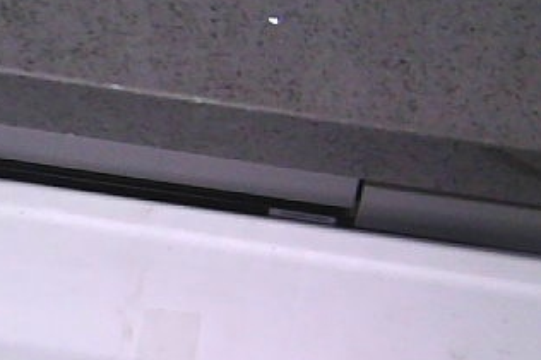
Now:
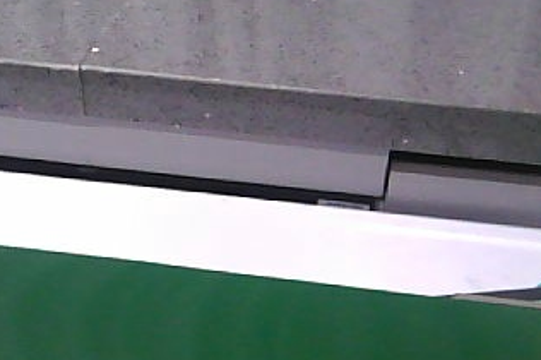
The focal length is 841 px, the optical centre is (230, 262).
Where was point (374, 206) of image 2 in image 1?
[342, 220]
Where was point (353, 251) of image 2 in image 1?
[307, 307]
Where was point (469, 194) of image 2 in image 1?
[468, 218]
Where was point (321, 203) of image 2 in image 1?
[272, 214]
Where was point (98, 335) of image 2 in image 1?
out of view
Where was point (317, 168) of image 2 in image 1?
[266, 183]
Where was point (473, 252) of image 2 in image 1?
[464, 308]
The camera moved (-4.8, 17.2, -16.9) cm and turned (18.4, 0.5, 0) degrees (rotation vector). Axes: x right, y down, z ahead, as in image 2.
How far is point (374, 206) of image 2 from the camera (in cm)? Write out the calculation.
Match in image 1: (342, 220)
Lens distortion: small
Without the rotation = (342, 220) rotated by (-18.4, -0.5, 0) degrees = (338, 496)
Disparity in y = 496 − 206 = 290 px
Pixels from centre = 496 − 262 = 234 px
Depth = (focal length × move down − pixels from centre × move ahead) / disparity = (841 × 17.2 − 234 × (-16.9)) / 290 = (14465.2 − (-3954.6)) / 290 = 18419.8 / 290 = 63.5 cm
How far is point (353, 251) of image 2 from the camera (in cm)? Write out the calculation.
Match in image 1: (307, 307)
Lens distortion: small
Without the rotation = (307, 307) rotated by (-18.4, -0.5, 0) degrees = (305, 592)
Disparity in y = 592 − 251 = 341 px
Pixels from centre = 592 − 262 = 330 px
Depth = (focal length × move down − pixels from centre × move ahead) / disparity = (841 × 17.2 − 330 × (-16.9)) / 341 = (14465.2 − (-5577)) / 341 = 20042.2 / 341 = 58.8 cm
